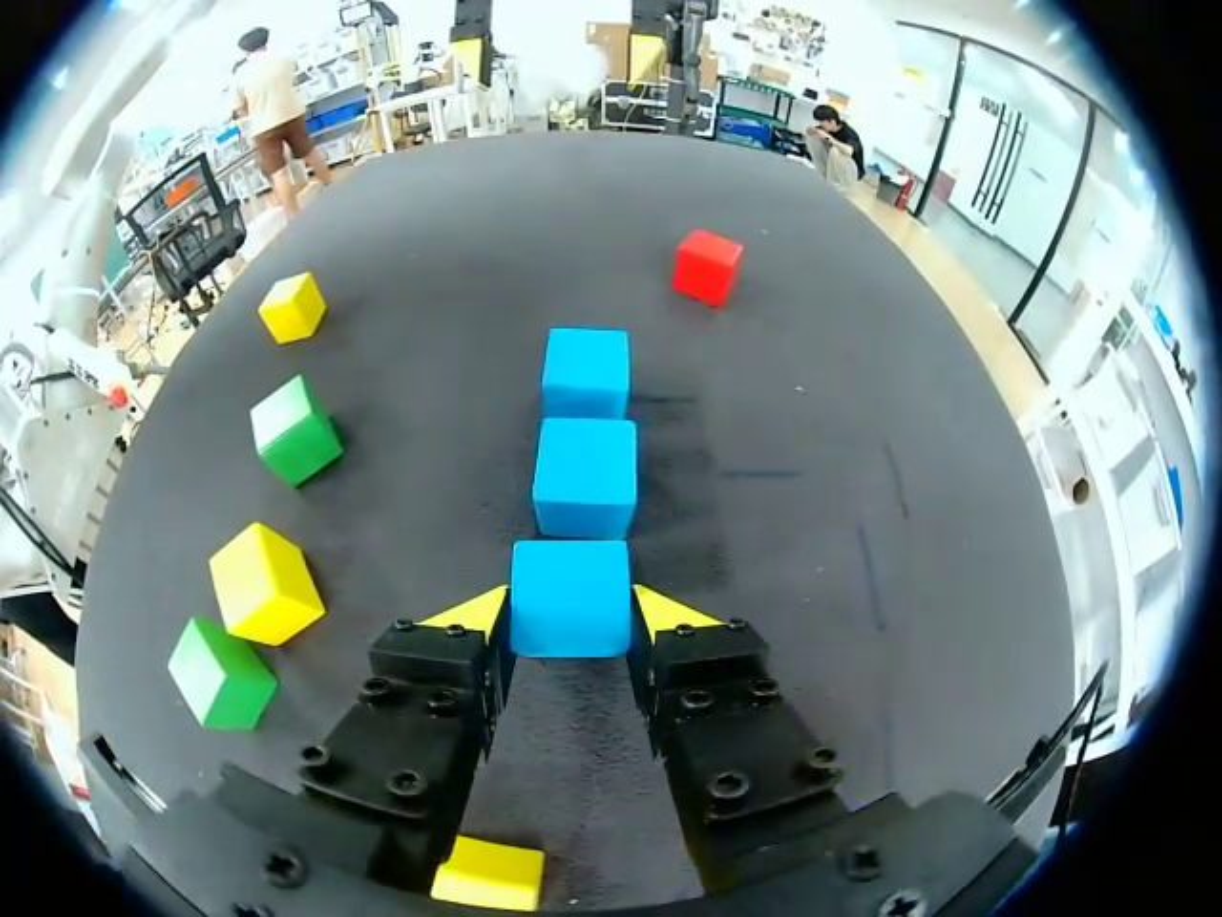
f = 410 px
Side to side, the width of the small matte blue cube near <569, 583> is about 3cm.
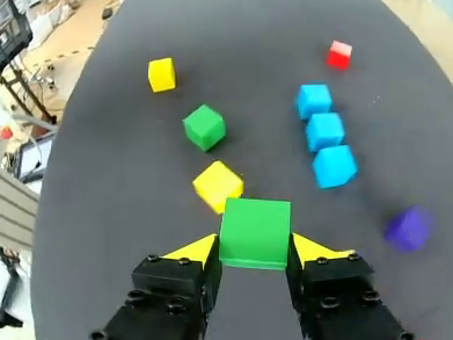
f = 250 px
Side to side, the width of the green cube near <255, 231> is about 3cm.
